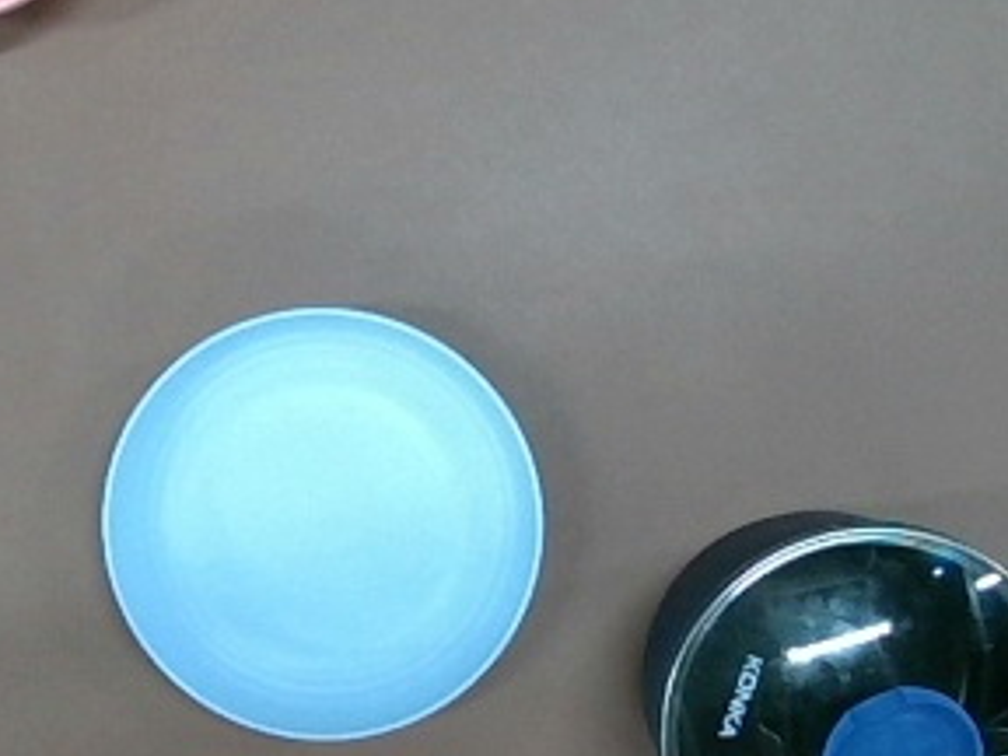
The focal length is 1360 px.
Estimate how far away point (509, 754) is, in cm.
65.3
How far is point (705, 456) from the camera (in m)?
0.630
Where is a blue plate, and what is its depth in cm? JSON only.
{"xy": [323, 519], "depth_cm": 63.6}
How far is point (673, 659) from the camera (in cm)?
56.3
